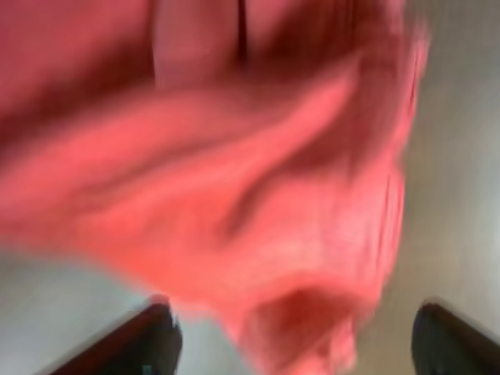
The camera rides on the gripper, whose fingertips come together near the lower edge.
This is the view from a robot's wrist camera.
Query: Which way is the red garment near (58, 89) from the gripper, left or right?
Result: Left.
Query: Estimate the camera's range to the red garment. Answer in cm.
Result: 21.5 centimeters.
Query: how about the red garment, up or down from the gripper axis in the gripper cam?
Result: Up.
